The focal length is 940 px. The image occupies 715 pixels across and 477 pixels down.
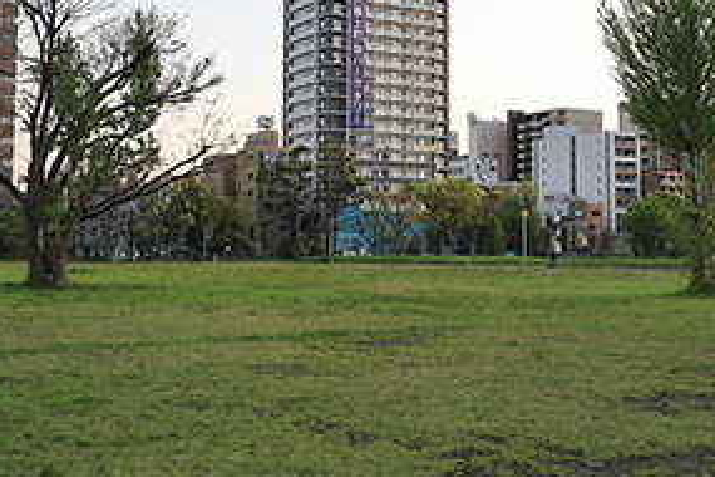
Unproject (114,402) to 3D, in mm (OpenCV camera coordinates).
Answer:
(-2307, 1542, 9118)

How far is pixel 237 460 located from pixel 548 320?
13547 mm

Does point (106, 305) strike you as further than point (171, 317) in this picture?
Yes

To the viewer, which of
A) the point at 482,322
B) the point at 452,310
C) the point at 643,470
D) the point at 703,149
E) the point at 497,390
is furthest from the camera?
the point at 703,149

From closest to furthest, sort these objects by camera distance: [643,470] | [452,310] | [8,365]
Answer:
[643,470] → [8,365] → [452,310]

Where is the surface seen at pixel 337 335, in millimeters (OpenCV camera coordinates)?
(-343, 1633, 16352)

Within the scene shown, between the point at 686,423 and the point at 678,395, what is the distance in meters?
1.59

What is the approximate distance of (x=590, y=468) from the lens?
6.64 meters

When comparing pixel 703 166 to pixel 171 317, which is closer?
pixel 171 317

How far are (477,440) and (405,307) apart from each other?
16008 millimetres

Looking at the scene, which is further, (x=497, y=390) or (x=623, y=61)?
(x=623, y=61)

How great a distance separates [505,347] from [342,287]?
64.6 ft

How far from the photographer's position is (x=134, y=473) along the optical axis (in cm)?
638

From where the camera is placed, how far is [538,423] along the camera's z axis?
27.0 feet

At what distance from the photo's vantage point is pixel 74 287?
31.1 m

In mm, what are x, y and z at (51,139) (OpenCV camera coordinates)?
(-10233, -3335, 31381)

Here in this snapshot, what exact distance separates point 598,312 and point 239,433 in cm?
1509

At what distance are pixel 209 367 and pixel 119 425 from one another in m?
3.79

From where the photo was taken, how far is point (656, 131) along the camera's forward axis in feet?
94.7

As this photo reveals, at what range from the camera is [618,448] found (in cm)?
725

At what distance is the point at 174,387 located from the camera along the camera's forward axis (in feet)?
33.2

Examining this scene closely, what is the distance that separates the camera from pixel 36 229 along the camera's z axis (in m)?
31.7

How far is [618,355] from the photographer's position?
43.6ft
